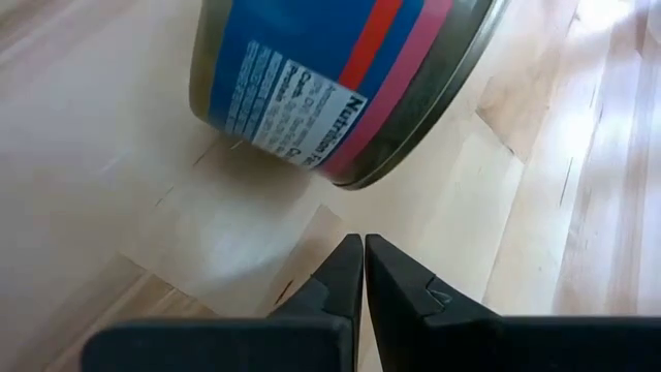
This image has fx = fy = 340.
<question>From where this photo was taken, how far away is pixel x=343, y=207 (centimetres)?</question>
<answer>12.5 cm</answer>
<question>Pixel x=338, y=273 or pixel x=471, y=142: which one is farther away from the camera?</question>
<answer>Pixel x=471, y=142</answer>
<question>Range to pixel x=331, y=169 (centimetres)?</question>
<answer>7.7 cm</answer>
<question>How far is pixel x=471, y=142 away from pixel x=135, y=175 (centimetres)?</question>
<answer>14.4 cm</answer>
